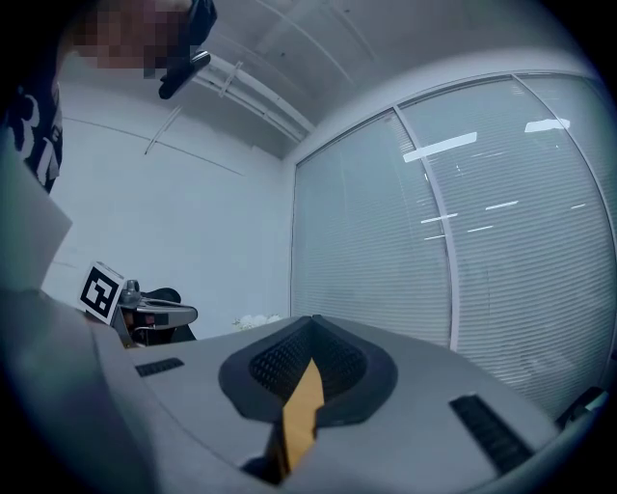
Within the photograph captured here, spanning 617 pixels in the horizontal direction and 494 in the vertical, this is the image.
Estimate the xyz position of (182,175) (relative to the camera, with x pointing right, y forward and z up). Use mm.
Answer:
(-1039, 894, 576)

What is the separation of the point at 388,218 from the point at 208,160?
1.54 m

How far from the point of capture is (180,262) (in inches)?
32.64

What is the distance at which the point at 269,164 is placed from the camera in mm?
1571

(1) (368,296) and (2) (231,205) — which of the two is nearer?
(1) (368,296)

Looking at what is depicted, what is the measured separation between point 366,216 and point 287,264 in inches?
29.87

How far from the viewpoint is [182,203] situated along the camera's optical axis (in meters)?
0.89

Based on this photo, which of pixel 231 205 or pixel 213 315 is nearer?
pixel 213 315

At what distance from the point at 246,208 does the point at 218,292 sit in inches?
30.57

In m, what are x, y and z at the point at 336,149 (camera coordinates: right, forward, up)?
(0.233, 1.115, 0.835)

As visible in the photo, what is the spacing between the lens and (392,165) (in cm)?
76.3

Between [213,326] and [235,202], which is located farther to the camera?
[235,202]

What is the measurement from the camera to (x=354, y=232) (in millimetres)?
892

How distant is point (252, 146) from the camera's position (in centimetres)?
143.1

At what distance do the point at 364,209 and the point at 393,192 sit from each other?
201mm

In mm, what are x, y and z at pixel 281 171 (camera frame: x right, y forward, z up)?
(-361, 1679, 925)

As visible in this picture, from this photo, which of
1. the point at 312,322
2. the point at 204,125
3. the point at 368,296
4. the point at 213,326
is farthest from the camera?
the point at 204,125

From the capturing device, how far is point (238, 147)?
1307 mm

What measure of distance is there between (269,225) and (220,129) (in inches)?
47.27

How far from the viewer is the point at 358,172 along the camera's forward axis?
3.070ft

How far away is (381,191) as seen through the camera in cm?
80.2

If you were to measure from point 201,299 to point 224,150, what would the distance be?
4.556ft

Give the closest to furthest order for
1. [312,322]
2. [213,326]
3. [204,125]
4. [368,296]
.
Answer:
[312,322]
[368,296]
[213,326]
[204,125]
